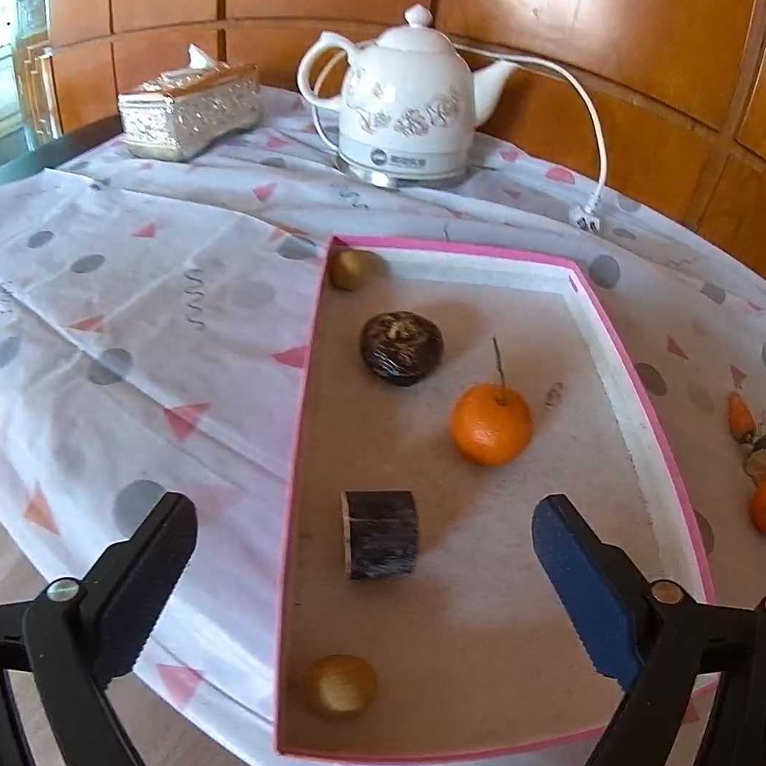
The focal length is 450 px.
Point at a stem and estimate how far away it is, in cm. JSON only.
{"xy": [499, 368], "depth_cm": 26.0}
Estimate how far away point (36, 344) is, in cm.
25.2
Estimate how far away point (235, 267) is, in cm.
32.5
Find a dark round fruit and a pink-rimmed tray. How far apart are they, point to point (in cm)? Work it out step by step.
Dark round fruit: at (402, 347), depth ≈ 23.8 cm
Pink-rimmed tray: at (624, 368), depth ≈ 23.8 cm
Offset in the image plane ≈ 13.8 cm
Depth offset = 23.8 - 23.8 = 0.0 cm
Total distance = sqrt(offset in the image plane^2 + depth offset^2) = sqrt(13.8^2 + 0.0^2) = 13.8 cm
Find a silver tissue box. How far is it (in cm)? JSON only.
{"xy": [190, 110], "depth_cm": 44.6}
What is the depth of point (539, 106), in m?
0.444
